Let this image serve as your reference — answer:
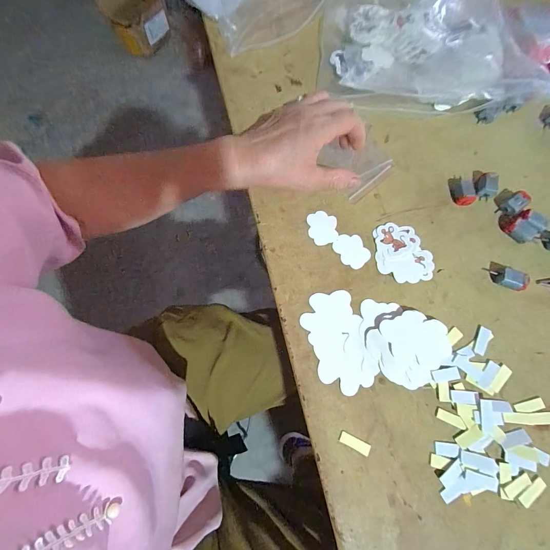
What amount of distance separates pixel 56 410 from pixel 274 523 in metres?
0.323

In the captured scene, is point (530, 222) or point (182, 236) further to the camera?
point (182, 236)

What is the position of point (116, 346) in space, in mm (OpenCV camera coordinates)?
(-182, 82, 343)

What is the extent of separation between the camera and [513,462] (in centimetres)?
26.5

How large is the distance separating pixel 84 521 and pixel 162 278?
3.129 feet

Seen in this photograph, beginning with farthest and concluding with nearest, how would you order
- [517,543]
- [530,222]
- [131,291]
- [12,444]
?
[131,291]
[530,222]
[517,543]
[12,444]

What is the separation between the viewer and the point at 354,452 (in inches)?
10.77

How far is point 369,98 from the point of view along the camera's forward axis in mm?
387

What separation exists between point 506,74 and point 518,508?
1.492 feet

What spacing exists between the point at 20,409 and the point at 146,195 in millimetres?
213

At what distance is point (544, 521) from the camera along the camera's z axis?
25.3cm

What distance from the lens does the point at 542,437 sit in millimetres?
274

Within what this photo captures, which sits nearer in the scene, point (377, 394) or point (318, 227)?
point (377, 394)

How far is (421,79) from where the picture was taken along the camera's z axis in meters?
0.388

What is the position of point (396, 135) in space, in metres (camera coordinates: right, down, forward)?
(0.157, -0.180, 0.385)

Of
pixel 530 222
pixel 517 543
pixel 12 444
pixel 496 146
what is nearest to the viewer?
pixel 12 444

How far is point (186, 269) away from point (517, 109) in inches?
39.76

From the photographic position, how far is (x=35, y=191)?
281 mm

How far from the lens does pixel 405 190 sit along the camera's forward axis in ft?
1.187

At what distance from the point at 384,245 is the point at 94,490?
1.134 feet

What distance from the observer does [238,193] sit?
1.150 meters

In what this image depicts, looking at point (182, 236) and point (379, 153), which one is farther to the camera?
point (182, 236)

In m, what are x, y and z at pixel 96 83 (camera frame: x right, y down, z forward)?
(-0.931, -0.998, 1.554)
